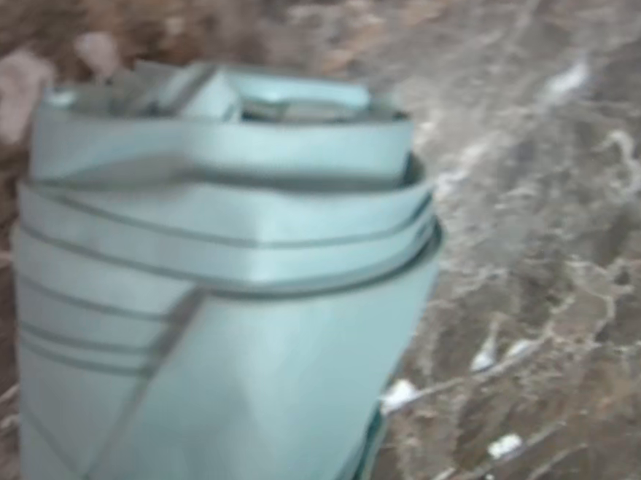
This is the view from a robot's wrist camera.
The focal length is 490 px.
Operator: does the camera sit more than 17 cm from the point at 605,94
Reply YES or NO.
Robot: NO.
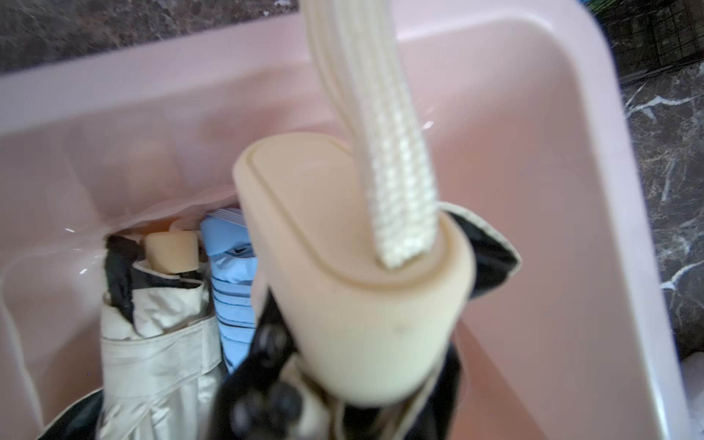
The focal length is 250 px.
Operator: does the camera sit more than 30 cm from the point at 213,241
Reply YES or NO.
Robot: NO.
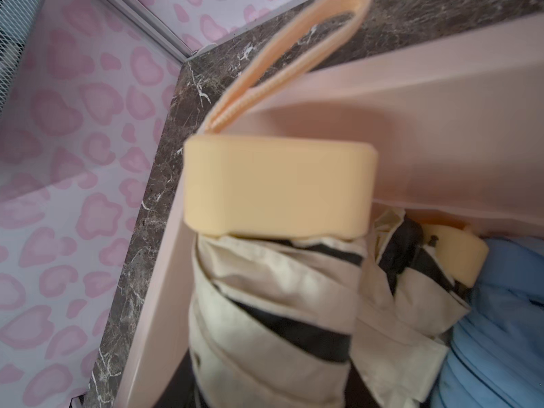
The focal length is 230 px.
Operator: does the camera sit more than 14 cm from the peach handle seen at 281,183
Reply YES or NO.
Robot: NO.
